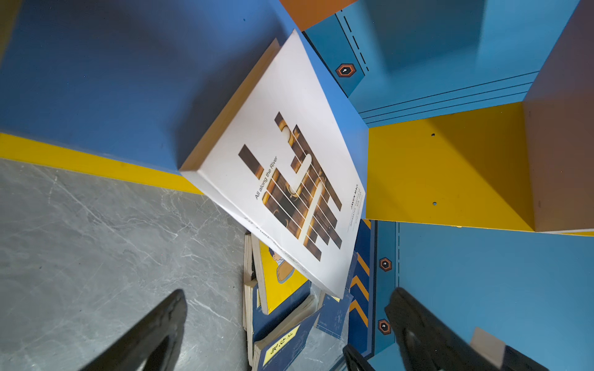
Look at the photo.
Verify: TCP axis passes within 0.5 inches of the book at pixel (269,163).
Answer:
no
Give the end-effector-frame move to the yellow label at pixel (285,339), all three parts. Report lengths in inches.
Answer:
left: 0.2 inches, down: 13.3 inches, forward: 6.5 inches
7 inches forward along the gripper axis — would that still leave it short of the book at pixel (269,163)?
Answer:
no
